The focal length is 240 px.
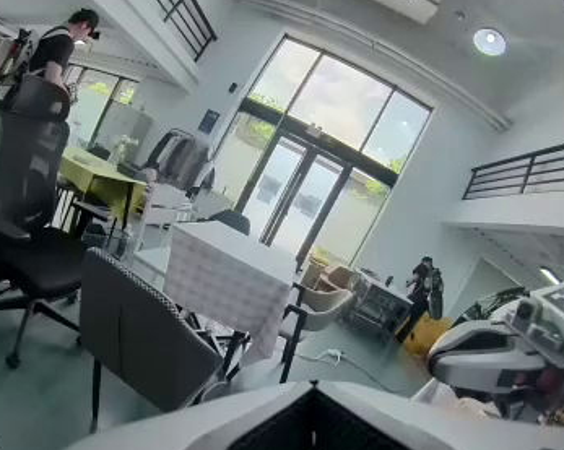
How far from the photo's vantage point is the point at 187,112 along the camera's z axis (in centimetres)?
485.8

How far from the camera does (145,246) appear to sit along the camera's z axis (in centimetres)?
275.0

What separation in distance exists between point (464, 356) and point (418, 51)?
5.831 meters

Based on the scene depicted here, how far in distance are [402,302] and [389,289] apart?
310 millimetres

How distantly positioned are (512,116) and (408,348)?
4.952m

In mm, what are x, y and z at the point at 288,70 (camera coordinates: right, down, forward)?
(70, -3251, 4868)

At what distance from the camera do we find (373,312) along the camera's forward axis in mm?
3427

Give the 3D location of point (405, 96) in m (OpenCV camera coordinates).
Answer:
(2.440, -2.736, 4.495)

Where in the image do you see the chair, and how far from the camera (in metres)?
[145, 328], 0.485 metres

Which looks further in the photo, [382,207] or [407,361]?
[382,207]

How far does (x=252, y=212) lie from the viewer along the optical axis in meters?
4.925

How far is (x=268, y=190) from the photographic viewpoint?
490.4cm

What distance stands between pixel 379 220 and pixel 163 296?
4.442 metres

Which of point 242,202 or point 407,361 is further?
point 242,202

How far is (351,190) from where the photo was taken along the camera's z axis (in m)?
4.673

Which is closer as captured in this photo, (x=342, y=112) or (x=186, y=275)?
(x=186, y=275)

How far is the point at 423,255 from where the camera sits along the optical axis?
422.4 cm

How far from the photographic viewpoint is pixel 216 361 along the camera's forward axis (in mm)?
533
